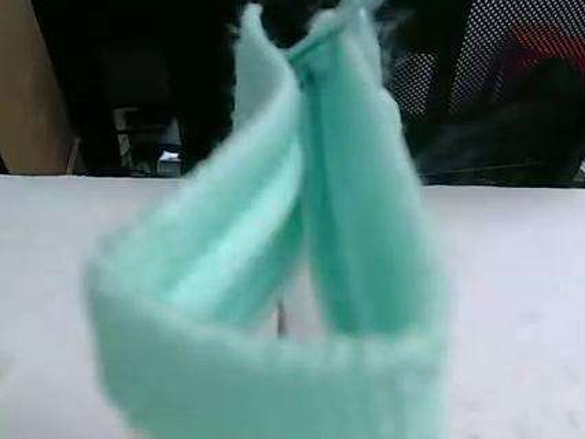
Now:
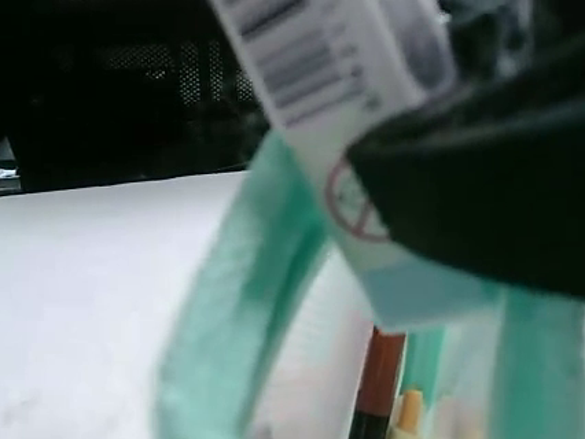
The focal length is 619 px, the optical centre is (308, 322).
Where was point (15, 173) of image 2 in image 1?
[177, 157]
